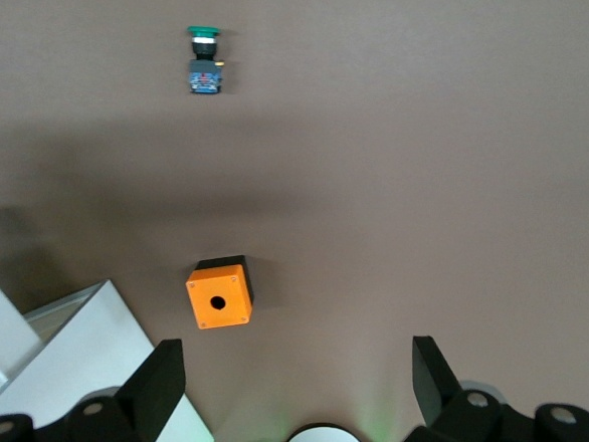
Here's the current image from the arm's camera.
### How far is the orange box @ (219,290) from my fingertips? [inches] Answer in a sentence.
The straight-line distance between the gripper tips and the orange box is 15.5 in.

